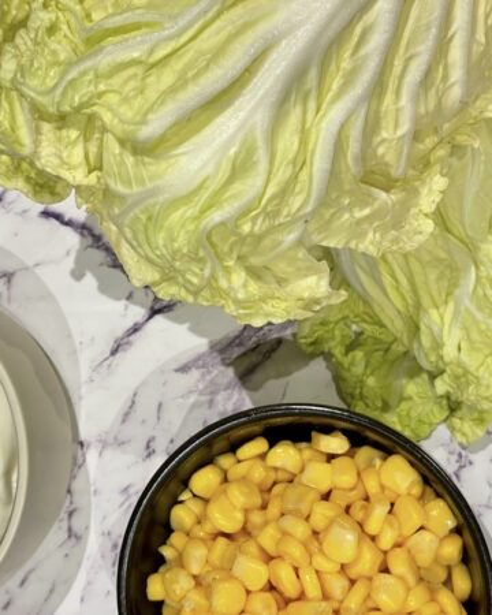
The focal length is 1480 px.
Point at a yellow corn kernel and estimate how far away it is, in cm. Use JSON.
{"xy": [340, 539], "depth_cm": 33.1}
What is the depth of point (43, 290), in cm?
37.9
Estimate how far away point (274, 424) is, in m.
0.350
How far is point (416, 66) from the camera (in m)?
0.284
